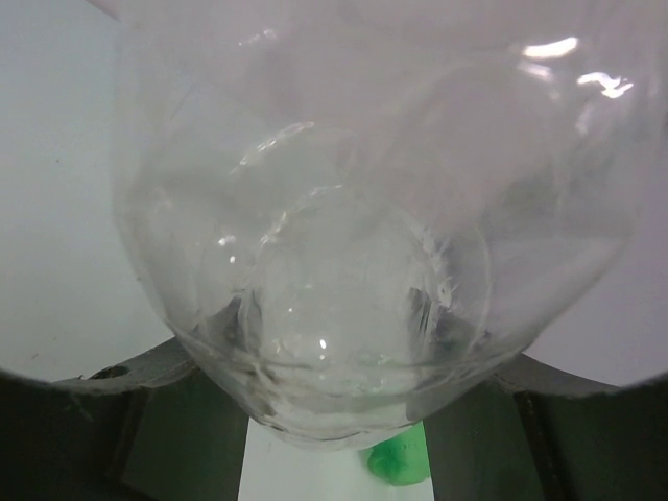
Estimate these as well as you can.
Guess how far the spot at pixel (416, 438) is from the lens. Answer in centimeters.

I'd estimate 33.8 cm.

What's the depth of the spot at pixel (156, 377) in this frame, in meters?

Its depth is about 0.073 m.

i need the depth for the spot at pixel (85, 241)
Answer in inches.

It's about 11.8 in away.

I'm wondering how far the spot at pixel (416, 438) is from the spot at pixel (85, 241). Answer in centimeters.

That's roughly 30.4 cm.

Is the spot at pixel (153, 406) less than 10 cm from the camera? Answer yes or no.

yes

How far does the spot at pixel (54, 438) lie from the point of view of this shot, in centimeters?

Close to 4.6 cm.

